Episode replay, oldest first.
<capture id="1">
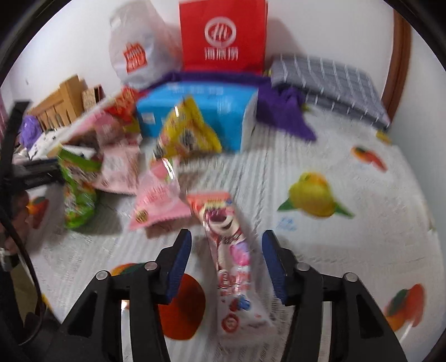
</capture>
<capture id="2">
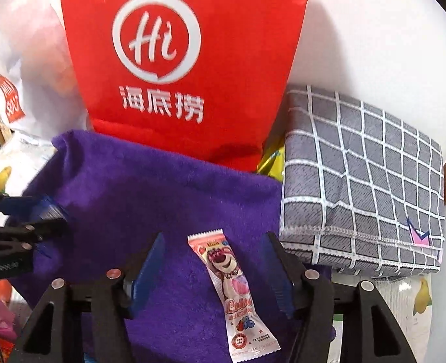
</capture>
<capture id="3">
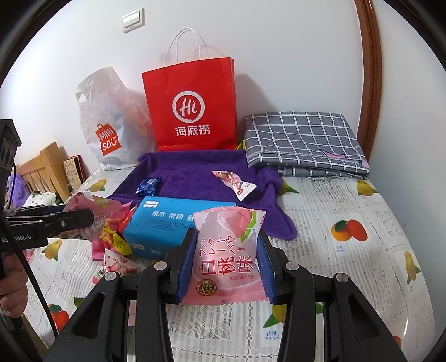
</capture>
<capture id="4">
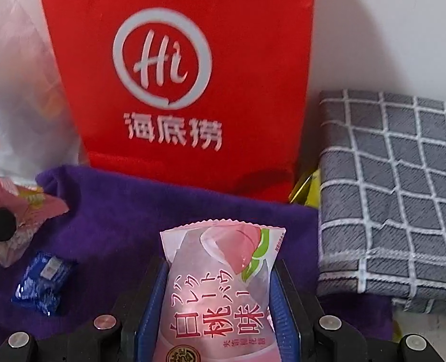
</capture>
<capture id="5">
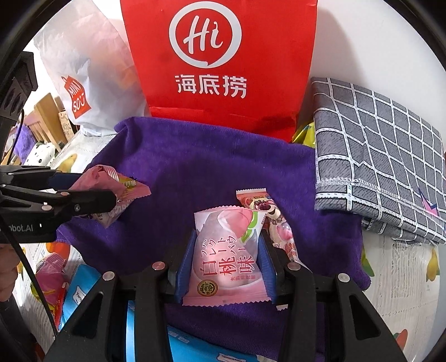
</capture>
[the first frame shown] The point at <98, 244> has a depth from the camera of 12.3 centimeters.
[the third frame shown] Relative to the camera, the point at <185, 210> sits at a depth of 23.4 centimeters.
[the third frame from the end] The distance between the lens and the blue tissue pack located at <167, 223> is 21.8 centimeters.
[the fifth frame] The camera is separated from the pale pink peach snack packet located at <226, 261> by 9.3 centimeters.
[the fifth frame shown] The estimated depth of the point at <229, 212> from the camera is 11.3 centimeters.
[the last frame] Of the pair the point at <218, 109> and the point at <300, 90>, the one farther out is the point at <218, 109>.
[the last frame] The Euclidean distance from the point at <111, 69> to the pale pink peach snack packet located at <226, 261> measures 30.5 centimeters.
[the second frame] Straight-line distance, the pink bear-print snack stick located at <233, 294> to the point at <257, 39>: 19.3 centimeters.
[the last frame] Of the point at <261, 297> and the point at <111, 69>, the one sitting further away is the point at <111, 69>.
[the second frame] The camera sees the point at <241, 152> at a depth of 20.7 centimeters.
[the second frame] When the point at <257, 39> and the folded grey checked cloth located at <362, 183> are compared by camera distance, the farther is the folded grey checked cloth located at <362, 183>.
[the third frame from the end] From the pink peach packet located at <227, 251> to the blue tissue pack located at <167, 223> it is 14.4 centimeters.
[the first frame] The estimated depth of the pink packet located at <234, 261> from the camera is 10.9 centimeters.
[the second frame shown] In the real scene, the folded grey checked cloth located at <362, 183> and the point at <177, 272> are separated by 21.5 centimeters, point to point.
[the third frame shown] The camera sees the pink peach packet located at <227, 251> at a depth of 9.7 centimeters.
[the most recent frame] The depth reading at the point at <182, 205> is 18.4 centimeters.
